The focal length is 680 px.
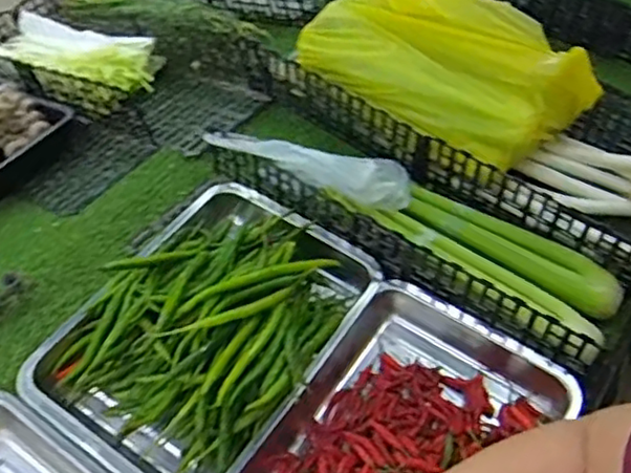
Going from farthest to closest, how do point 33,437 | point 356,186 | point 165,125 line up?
point 165,125, point 356,186, point 33,437

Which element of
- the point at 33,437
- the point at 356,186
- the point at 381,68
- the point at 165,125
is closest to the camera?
the point at 33,437

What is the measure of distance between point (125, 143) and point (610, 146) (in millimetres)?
815

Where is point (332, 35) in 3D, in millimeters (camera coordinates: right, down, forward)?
(28, -325, 1077)

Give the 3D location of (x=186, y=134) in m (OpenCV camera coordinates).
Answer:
(-0.215, -0.171, 1.142)

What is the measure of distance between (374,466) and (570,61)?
61.5cm

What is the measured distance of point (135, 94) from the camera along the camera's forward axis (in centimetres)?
125.8

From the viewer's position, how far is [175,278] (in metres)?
0.864

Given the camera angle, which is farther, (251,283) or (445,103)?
(445,103)

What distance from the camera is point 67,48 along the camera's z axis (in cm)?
138.9

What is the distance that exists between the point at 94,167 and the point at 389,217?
50.2 cm

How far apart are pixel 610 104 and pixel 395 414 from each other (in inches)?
29.09

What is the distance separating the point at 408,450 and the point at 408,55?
592 millimetres

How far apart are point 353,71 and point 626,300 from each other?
1.753ft

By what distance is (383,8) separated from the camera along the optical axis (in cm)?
105.7

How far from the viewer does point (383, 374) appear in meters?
0.867

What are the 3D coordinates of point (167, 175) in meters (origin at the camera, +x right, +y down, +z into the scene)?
(-0.230, -0.095, 1.068)

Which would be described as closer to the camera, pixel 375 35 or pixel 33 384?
pixel 33 384

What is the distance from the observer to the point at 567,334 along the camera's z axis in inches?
31.41

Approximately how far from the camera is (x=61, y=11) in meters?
1.503

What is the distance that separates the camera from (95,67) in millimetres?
1255

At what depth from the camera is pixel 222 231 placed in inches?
38.92

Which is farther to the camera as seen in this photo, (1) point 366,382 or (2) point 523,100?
(2) point 523,100
